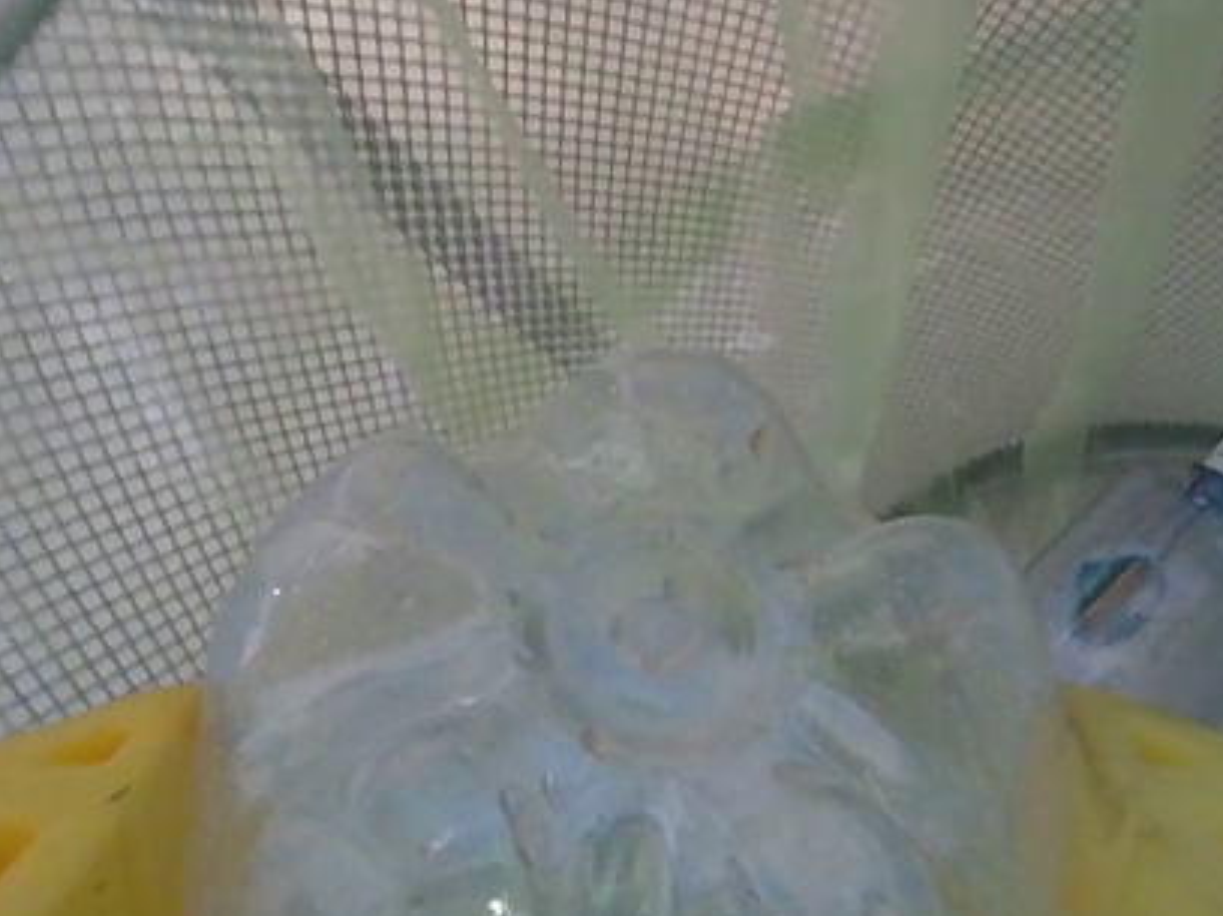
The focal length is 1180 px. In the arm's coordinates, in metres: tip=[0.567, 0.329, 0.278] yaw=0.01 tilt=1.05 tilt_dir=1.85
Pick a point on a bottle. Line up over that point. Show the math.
Bottle: pixel (1173, 590)
Going straight down, the gripper lands at: (627, 755)
Error right in the image ≈ 0.044 m
Error up in the image ≈ 0.075 m
Image right, in the arm's axes = (cos(yaw), sin(yaw)) = (cos(0.01), sin(0.01)) = (1.000, 0.010)
Image up, in the arm's axes = (-sin(yaw), cos(yaw)) = (-0.010, 1.000)
Move = error right × image right + error up × image up = 0.044 × (1.000, 0.010) + 0.075 × (-0.010, 1.000) = (0.043, 0.075) m
Target = tip + move = (0.567, 0.329) + (0.043, 0.075) = (0.610, 0.404) m
Distance to move = √(0.043² + 0.075²) = 0.086 m
Lined up before the move (within 0.02 m)? 0.086 ≥ 0.02, so no
